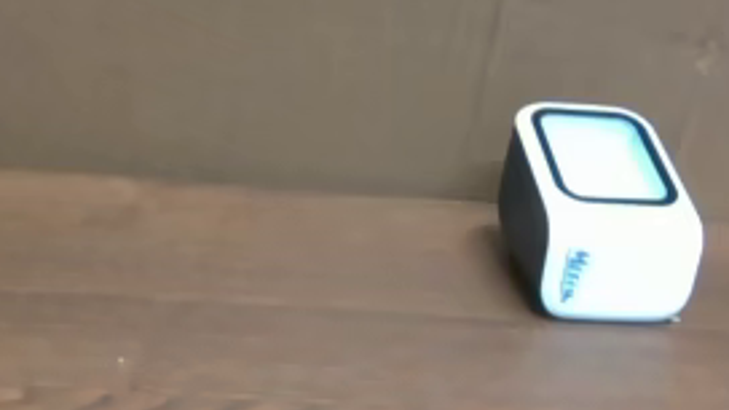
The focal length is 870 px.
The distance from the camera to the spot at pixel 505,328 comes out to 487 millimetres.
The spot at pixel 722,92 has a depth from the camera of 642 millimetres.
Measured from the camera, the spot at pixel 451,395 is 422 millimetres away.
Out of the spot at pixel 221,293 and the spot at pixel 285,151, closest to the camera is the spot at pixel 221,293.
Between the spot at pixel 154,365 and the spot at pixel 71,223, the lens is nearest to the spot at pixel 154,365.
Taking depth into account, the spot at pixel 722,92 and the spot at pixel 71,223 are 449 millimetres apart.
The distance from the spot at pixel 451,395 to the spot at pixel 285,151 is 259 millimetres.
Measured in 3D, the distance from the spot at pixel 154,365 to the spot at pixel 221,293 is 79 millimetres.
